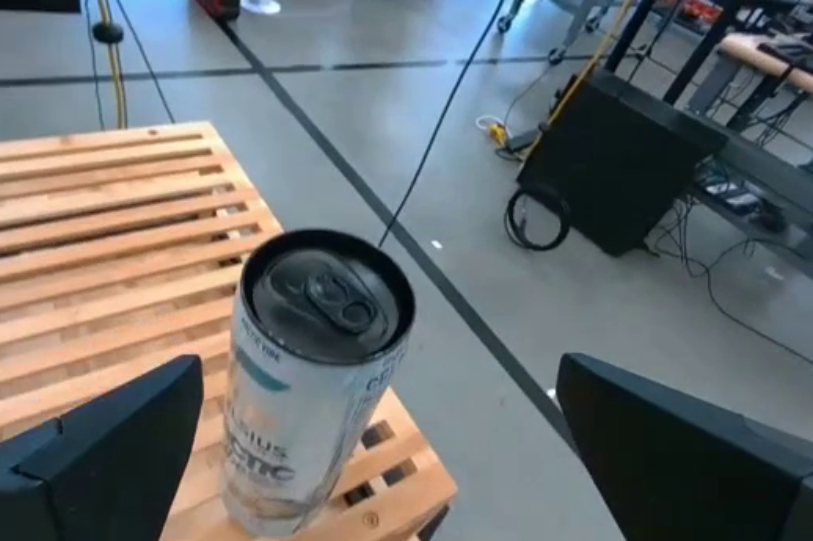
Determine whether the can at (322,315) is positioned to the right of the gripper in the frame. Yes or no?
No
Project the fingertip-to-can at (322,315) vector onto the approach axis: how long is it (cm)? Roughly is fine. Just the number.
4
